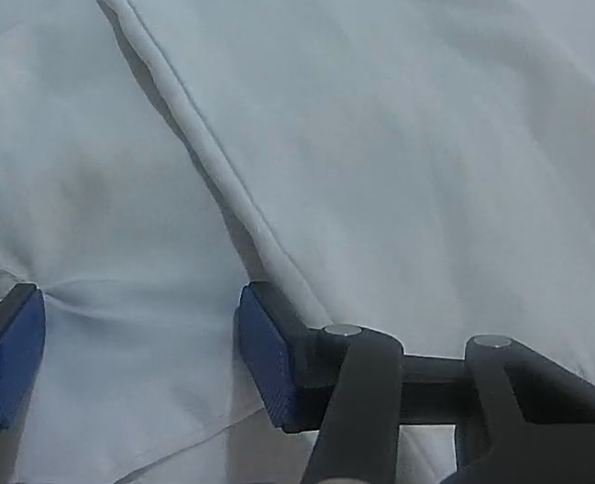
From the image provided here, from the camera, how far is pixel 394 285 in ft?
0.565

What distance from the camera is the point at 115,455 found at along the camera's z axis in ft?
0.450

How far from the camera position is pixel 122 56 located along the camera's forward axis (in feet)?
0.602

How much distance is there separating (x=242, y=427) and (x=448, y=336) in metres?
0.056

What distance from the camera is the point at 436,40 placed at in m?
0.213

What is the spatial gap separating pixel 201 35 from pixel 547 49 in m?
0.116

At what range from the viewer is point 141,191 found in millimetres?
165

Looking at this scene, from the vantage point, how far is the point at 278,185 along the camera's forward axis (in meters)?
0.177

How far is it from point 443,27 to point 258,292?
124 millimetres

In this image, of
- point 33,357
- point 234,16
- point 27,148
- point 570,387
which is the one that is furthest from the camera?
point 234,16

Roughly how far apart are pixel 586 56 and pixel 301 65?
0.352 feet

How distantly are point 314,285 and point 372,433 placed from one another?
91mm

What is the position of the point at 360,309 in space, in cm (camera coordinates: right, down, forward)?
(1.6, 1.6, 16.7)

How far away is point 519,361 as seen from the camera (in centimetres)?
9.1

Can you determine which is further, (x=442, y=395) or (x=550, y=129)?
(x=550, y=129)

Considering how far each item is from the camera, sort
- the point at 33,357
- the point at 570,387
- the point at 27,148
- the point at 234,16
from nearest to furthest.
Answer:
the point at 570,387, the point at 33,357, the point at 27,148, the point at 234,16

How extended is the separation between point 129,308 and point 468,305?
84 mm

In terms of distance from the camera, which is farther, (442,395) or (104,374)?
(104,374)

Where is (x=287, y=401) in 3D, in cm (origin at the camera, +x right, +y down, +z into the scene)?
(-0.1, 2.4, 10.3)

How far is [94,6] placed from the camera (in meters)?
0.189

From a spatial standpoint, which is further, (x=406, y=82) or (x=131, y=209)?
(x=406, y=82)

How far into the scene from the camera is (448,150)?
193 mm

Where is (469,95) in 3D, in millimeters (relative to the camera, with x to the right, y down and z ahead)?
(54, -43, 204)
